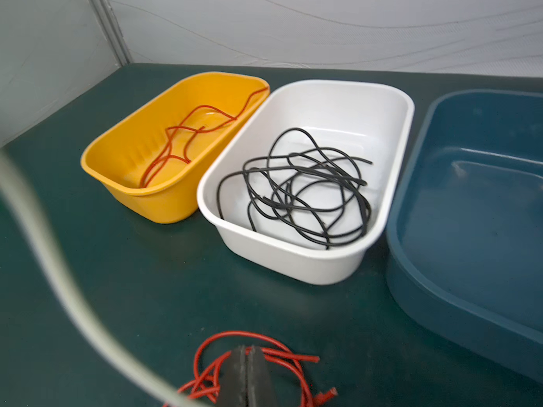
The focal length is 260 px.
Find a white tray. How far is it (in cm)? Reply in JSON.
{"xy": [284, 258], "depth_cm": 20.8}
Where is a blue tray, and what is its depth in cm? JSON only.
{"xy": [467, 310], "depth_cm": 14.6}
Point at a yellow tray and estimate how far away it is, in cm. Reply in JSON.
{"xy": [163, 206], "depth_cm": 28.3}
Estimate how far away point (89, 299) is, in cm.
26.7
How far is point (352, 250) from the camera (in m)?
0.18
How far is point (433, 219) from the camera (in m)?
0.26
